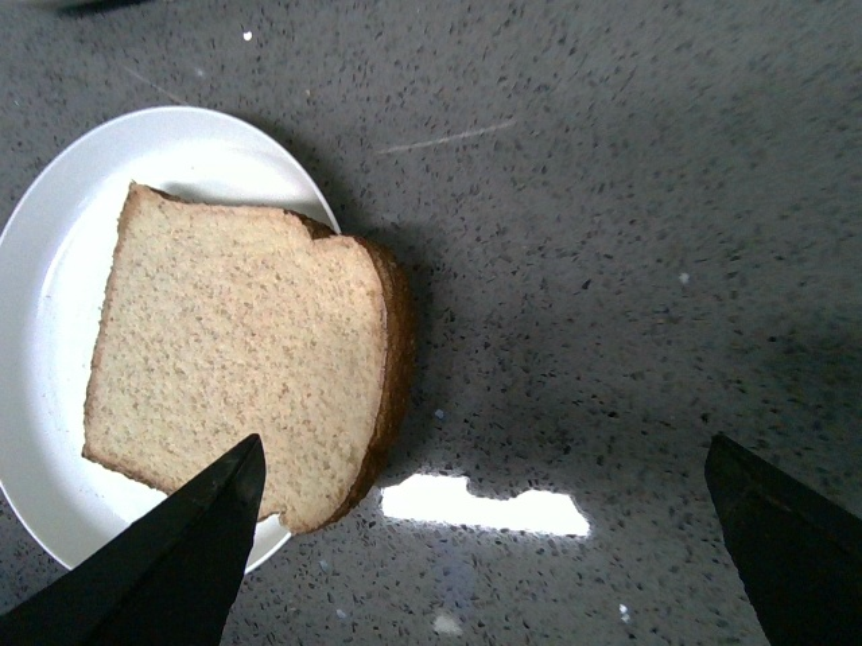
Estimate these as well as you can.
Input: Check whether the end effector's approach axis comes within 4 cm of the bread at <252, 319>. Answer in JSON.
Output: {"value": false}
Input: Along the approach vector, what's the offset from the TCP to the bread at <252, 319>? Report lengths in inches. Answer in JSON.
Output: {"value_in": 3.1}
